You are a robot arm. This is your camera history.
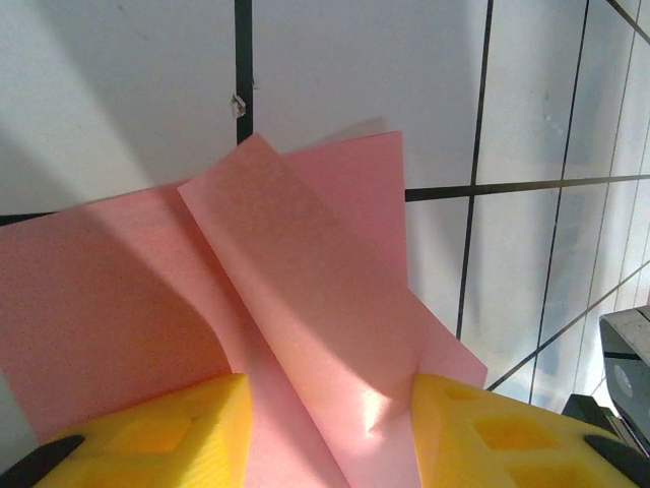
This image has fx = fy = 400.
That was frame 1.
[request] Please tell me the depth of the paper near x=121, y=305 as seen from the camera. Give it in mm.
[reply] 73
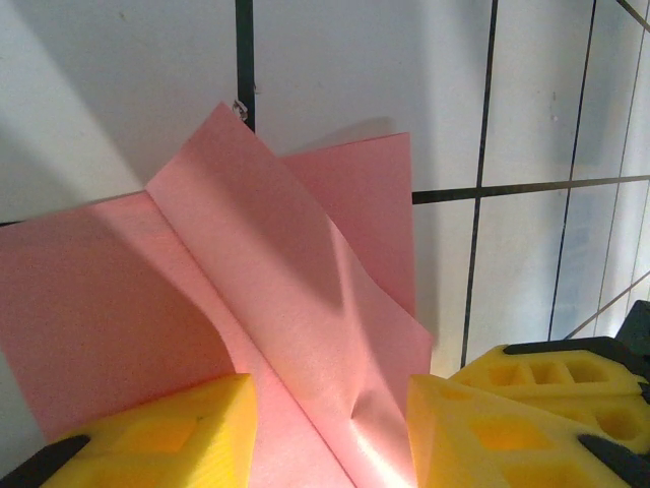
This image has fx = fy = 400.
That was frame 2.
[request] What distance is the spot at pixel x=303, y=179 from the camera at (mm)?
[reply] 95
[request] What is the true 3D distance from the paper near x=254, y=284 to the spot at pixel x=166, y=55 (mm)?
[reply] 47
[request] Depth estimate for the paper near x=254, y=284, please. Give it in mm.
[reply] 88
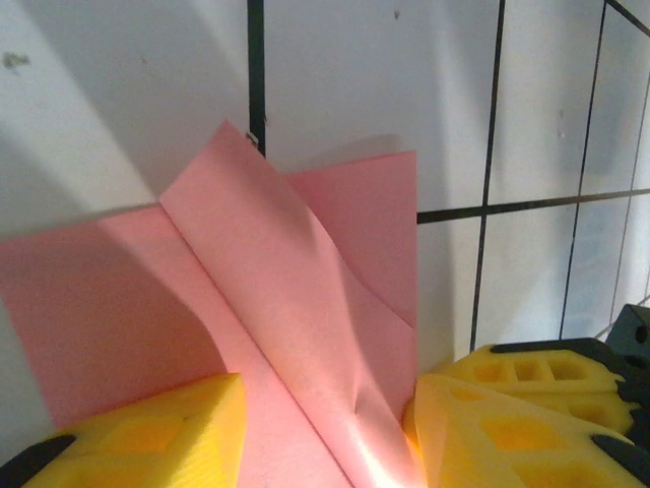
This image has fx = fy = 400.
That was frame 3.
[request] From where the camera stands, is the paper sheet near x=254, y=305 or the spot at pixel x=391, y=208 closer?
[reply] paper sheet near x=254, y=305
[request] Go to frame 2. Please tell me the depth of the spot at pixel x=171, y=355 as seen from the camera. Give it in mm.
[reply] 81
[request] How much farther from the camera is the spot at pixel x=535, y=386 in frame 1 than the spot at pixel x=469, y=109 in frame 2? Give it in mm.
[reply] 112
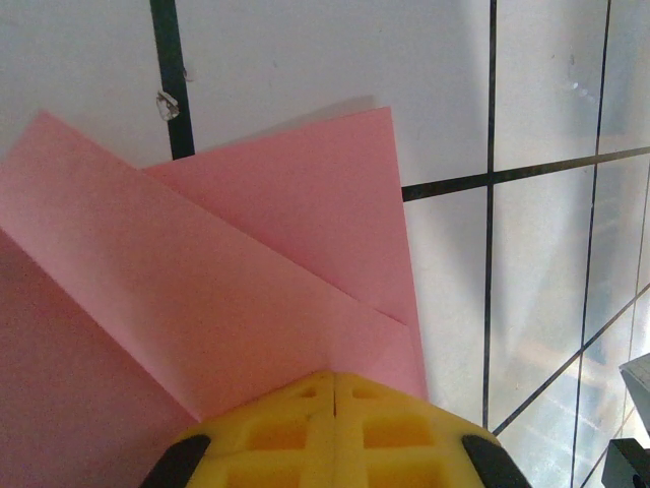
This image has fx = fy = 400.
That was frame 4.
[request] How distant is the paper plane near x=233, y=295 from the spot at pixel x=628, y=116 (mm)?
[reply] 240
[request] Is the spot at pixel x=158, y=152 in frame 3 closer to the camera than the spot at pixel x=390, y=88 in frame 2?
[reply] yes
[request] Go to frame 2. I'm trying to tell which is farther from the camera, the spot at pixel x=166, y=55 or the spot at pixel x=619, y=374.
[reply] spot at pixel x=619, y=374
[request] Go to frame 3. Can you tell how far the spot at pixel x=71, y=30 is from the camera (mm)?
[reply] 64
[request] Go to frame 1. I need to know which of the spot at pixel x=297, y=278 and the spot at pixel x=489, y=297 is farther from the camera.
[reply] spot at pixel x=489, y=297
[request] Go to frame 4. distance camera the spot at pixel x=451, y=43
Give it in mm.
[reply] 108
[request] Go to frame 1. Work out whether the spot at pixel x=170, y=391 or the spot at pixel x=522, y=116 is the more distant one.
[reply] spot at pixel x=522, y=116
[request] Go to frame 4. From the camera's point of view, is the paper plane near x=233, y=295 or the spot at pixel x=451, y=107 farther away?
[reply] spot at pixel x=451, y=107
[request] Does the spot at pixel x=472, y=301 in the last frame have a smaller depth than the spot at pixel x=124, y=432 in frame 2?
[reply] no
